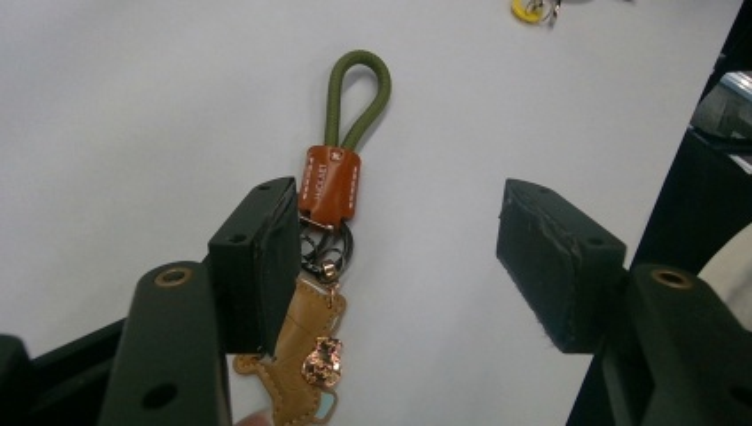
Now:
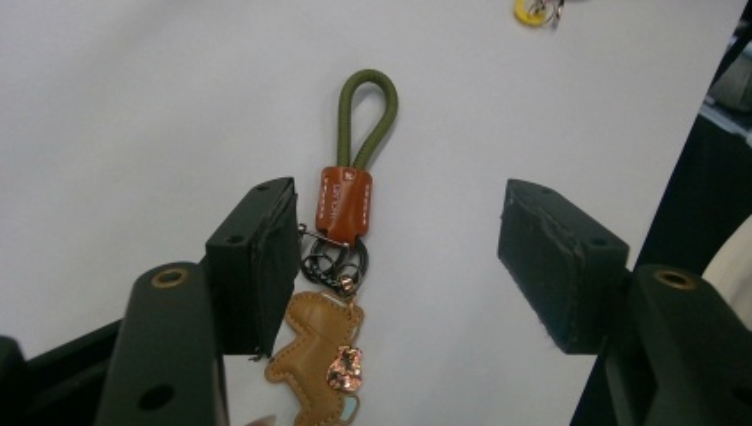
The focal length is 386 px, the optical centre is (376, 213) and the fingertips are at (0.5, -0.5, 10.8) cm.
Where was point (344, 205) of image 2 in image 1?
[330, 186]
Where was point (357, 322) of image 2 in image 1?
[338, 311]
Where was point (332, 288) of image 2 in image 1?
[313, 274]
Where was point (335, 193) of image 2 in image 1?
[321, 174]
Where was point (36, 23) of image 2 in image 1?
out of view
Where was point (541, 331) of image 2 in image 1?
[539, 330]
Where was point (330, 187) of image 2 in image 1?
[316, 167]
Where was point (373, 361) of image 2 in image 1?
[355, 355]
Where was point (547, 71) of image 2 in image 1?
[544, 68]
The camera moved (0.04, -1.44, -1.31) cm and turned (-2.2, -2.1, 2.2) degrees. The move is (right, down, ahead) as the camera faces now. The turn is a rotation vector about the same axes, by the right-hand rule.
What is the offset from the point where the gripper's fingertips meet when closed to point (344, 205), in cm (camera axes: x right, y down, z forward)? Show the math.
Match in image 1: (330, 186)
Lens distortion: small
Without the rotation = (330, 186) rotated by (2.2, 2.1, -2.2) degrees = (343, 173)
Disparity in y = 173 − 205 = -32 px
Pixels from centre = 173 − 213 = -40 px
Depth = (focal length × move down − pixels from centre × move ahead) / disparity = (386 × (-1.44) − (-40) × (-1.31)) / (-32) = (-555.84 − 52.4) / (-32) = -608.24 / (-32) = 19.0 cm
Right of the camera = (x − centre x) × depth / focal length = (344 − 376) × 19.0 / 386 = -1.6 cm
Down from the camera = (y − centre y) × depth / focal length = (205 − 213) × 19.0 / 386 = -0.4 cm
Offset = (right, down, depth) − fingertips = (-1.6, -0.4, 19.0) − (0.5, -0.5, 10.8) = (-2.1, 0.1, 8.2) cm
Between the fingers? no
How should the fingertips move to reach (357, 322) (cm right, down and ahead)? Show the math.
Match in image 1: (338, 311)
Lens distortion: small
Without the rotation = (338, 311) rotated by (2.2, 2.1, -2.2) degrees = (356, 296)
Disparity in y = 296 − 322 = -26 px
Pixels from centre = 296 − 213 = 83 px
Depth = (focal length × move down − pixels from centre × move ahead) / disparity = (386 × (-1.44) − 83 × (-1.31)) / (-26) = (-555.84 − (-108.73)) / (-26) = -447.11 / (-26) = 17.2 cm
Right of the camera = (x − centre x) × depth / focal length = (357 − 376) × 17.2 / 386 = -0.8 cm
Down from the camera = (y − centre y) × depth / focal length = (322 − 213) × 17.2 / 386 = 4.9 cm
Offset = (right, down, depth) − fingertips = (-0.8, 4.9, 17.2) − (0.5, -0.5, 10.8) = (-1.3, 5.4, 6.4) cm
Between the fingers? no
